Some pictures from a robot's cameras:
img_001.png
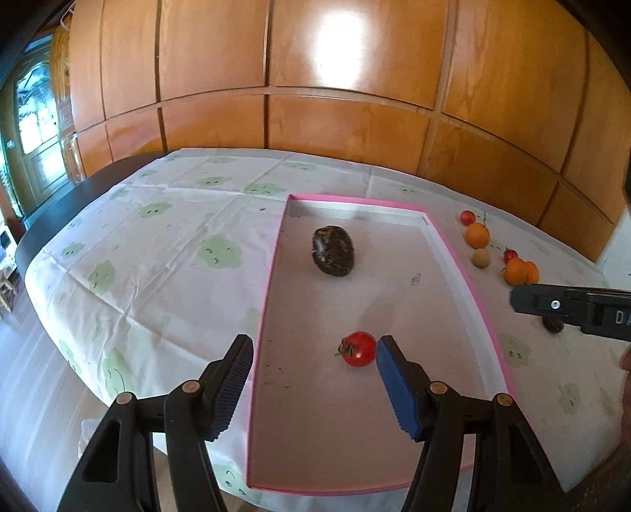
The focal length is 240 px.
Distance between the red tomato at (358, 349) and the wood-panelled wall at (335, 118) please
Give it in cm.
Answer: Approximately 49.4 cm.
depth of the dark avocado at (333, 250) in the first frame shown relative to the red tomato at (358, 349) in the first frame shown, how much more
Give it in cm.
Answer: Approximately 6.0 cm.
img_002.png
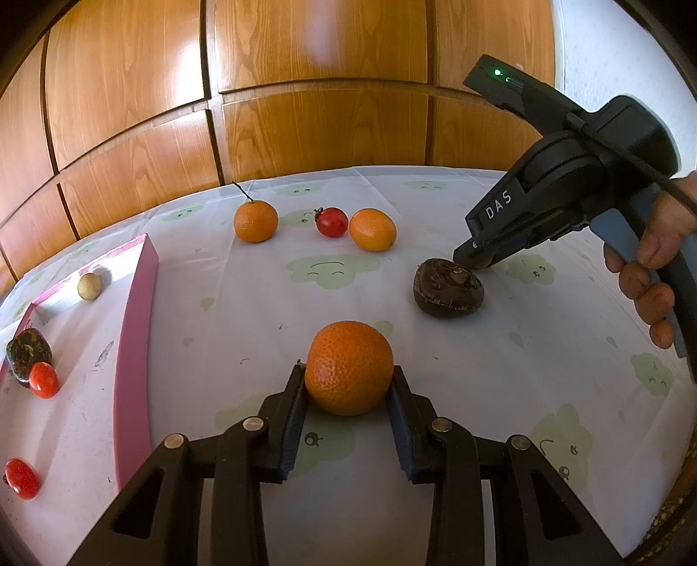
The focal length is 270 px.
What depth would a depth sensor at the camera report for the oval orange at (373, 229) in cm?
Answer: Approximately 19.7 cm.
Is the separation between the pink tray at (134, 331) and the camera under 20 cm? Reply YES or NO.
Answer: YES.
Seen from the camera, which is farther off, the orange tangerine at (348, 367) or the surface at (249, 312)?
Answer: The surface at (249, 312).
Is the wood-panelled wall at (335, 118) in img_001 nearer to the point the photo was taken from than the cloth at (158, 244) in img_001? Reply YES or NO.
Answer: NO.
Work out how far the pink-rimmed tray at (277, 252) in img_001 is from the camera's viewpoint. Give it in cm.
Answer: Approximately 22.2 cm.
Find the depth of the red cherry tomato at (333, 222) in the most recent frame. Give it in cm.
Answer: Approximately 22.1 cm.
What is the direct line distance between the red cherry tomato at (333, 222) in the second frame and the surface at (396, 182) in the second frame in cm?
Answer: Approximately 18.5 cm.
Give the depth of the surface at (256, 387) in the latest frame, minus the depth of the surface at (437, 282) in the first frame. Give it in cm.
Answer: -11.7 cm.
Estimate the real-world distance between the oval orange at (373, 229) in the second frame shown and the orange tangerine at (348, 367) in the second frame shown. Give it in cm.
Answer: Approximately 13.2 cm.
